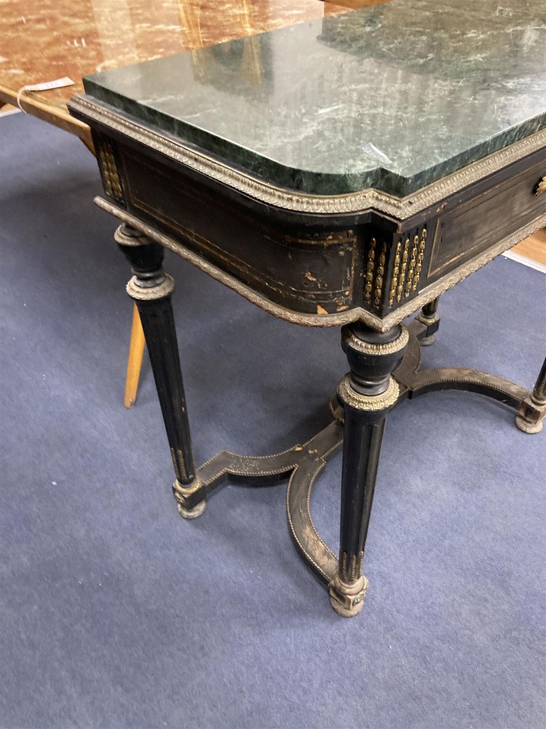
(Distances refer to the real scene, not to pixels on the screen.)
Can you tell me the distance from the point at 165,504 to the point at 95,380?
0.46 metres

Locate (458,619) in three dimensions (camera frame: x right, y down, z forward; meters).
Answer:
(0.33, 0.45, 1.06)

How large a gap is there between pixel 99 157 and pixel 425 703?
97 cm

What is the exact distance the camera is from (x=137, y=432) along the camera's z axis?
142 centimetres

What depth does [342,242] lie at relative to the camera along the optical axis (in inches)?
22.7

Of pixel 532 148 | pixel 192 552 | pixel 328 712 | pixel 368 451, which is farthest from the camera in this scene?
pixel 192 552

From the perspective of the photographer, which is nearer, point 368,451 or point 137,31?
point 368,451

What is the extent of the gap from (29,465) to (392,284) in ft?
3.47

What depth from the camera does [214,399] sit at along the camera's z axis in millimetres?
1492

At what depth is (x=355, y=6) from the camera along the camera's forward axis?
2.12 meters

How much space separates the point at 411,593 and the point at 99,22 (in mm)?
1531

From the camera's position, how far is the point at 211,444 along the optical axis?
54.4 inches

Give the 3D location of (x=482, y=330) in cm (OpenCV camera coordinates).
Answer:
(59, -10, 166)

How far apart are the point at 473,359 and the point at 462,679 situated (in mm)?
819

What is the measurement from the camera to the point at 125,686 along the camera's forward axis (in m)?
0.99

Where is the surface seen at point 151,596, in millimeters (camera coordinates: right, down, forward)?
(-227, 433, 1108)

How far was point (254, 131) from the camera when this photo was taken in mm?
608

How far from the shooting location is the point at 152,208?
780mm

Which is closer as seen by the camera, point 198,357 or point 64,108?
point 64,108

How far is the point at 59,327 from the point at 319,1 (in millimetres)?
1148

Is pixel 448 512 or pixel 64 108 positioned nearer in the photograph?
pixel 64 108

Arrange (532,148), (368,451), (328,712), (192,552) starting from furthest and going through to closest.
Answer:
(192,552) > (328,712) > (368,451) > (532,148)

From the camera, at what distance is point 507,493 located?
4.10 feet
